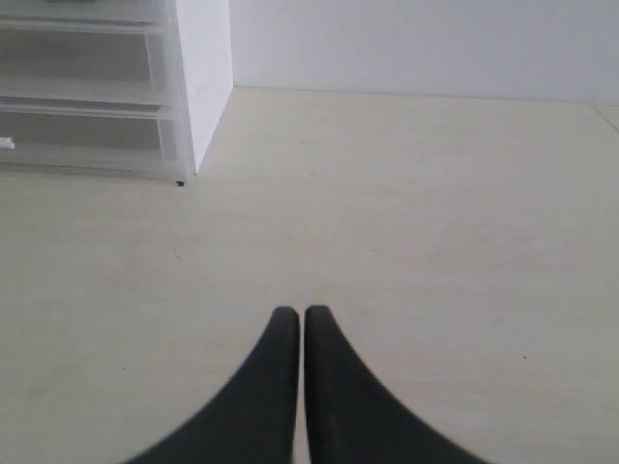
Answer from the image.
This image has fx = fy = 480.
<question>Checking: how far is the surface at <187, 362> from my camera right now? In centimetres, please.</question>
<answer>29.0 cm</answer>
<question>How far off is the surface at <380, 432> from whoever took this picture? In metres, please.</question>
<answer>0.066 m</answer>
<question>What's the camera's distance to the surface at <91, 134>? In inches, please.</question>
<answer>17.4 in</answer>
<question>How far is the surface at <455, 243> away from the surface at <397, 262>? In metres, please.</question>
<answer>0.057 m</answer>
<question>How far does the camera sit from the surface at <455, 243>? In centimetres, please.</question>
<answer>39.1 cm</answer>
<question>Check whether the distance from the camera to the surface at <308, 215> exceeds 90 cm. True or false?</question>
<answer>False</answer>
